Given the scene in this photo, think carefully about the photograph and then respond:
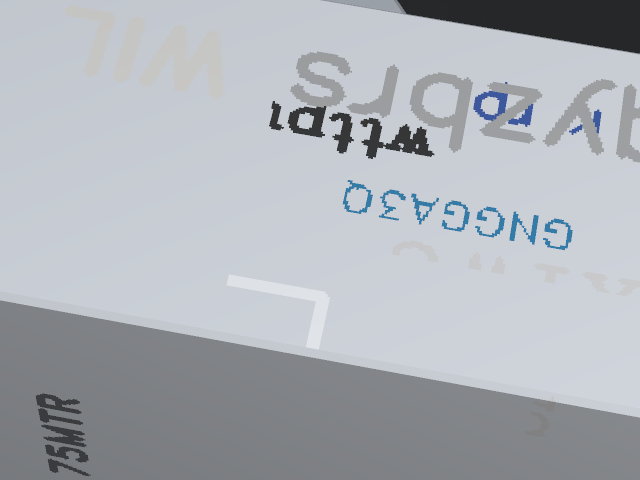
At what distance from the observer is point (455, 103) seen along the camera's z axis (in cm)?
25.2

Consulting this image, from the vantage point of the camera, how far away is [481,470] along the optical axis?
0.248m

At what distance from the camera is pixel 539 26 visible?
1.044 metres

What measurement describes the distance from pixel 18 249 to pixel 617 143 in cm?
7.8

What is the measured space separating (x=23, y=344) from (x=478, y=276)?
5.8cm

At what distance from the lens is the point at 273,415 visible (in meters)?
0.246

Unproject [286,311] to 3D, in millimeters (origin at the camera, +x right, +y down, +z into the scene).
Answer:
(-4, 9, 234)

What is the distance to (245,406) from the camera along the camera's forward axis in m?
0.245

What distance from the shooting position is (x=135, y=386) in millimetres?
246

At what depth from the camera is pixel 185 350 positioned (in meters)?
0.236

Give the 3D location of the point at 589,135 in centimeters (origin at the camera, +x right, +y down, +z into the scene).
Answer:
(3.5, -1.4, 25.0)

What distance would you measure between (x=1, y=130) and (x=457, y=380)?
0.068 meters

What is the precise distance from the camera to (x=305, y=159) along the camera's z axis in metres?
0.246

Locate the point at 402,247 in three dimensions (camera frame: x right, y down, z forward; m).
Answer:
(0.010, 0.001, 0.239)

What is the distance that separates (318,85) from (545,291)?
4.2cm

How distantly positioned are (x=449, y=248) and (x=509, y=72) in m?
0.029

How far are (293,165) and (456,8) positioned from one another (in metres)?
0.908

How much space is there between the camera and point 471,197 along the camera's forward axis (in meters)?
0.244
